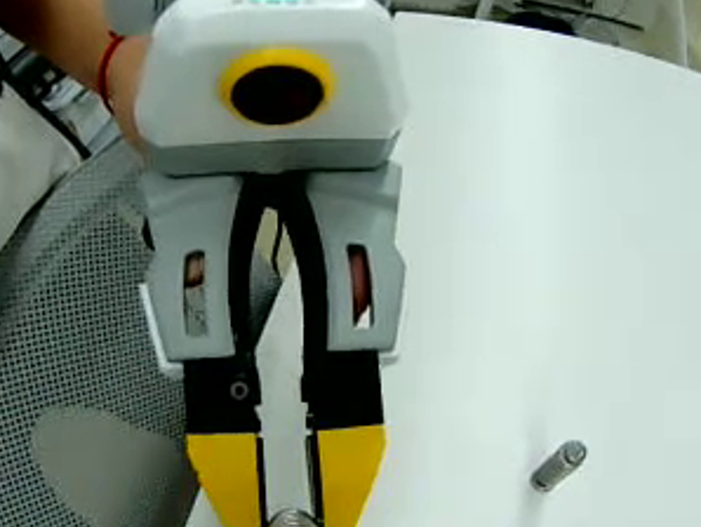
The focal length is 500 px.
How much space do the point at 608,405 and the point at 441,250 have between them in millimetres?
176

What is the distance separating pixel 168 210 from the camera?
0.497 feet

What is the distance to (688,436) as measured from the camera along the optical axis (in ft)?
0.918

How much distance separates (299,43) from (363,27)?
1.6 centimetres

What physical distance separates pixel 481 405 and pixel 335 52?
0.261 meters

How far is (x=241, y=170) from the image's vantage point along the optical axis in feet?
0.502

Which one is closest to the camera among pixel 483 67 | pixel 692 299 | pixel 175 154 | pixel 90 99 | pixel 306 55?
pixel 306 55

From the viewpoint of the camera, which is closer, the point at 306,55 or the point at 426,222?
the point at 306,55

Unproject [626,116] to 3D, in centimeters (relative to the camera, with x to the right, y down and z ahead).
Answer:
(33.2, -18.0, 51.0)

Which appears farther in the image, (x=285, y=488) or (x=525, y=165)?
(x=525, y=165)

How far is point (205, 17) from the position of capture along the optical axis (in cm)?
10.0

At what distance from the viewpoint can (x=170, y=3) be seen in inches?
4.61

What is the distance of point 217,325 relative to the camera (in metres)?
0.144

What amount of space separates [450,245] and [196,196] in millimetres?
275

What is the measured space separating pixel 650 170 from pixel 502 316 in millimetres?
267

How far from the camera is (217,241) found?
5.96 inches

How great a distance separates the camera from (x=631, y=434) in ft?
0.942

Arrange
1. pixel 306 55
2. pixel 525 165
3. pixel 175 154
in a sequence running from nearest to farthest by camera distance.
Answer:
pixel 306 55
pixel 175 154
pixel 525 165

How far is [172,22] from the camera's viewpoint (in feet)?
0.332

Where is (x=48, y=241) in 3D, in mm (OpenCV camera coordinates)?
(-175, -16, 250)

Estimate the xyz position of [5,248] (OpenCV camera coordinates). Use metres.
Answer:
(-0.193, -0.013, 0.231)

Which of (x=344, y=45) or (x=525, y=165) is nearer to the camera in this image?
(x=344, y=45)

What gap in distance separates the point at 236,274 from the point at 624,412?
28.6 cm
